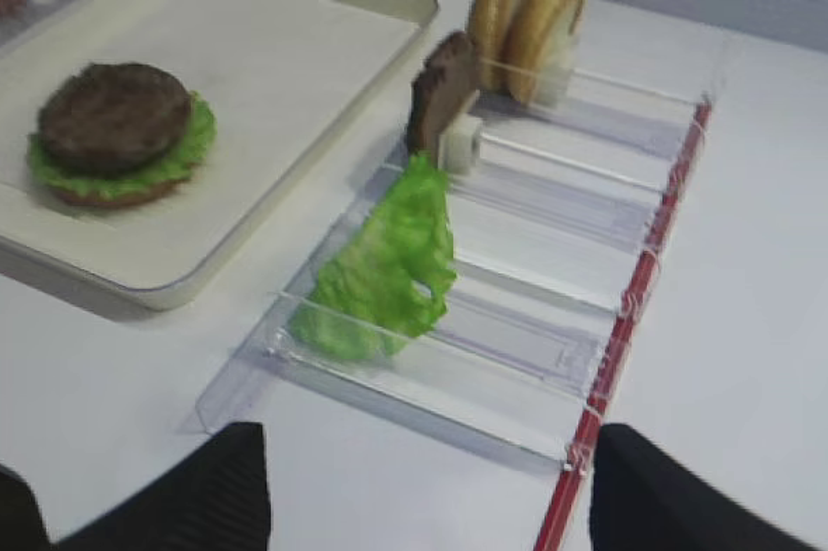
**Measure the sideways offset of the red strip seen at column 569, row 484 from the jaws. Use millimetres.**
66 millimetres to the right.

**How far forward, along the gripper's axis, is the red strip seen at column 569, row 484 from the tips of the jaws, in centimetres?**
Roughly 17.0 centimetres.

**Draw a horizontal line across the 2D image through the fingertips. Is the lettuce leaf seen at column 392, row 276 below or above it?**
Above.

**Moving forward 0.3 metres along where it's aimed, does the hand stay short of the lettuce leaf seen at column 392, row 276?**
No.

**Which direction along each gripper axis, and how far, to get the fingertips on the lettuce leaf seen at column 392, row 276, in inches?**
0.7 inches to the left; 1.5 inches down; 8.4 inches forward.

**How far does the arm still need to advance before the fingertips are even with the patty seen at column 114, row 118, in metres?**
Roughly 0.334 metres.

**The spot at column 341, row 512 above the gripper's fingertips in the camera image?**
No.

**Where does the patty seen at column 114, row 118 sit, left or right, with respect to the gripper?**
Left.

